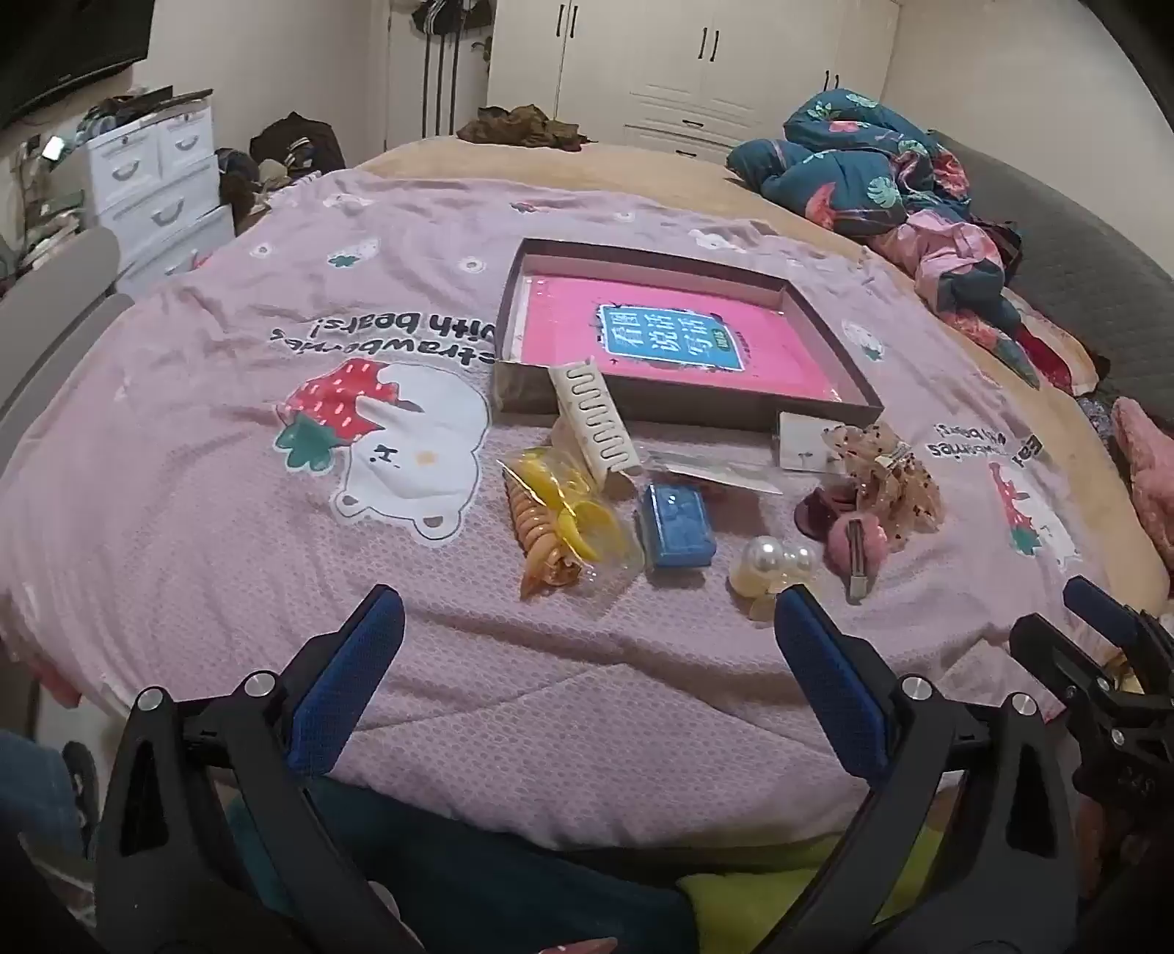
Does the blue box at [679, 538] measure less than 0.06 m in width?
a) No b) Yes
b) Yes
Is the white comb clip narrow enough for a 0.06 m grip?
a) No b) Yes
b) Yes
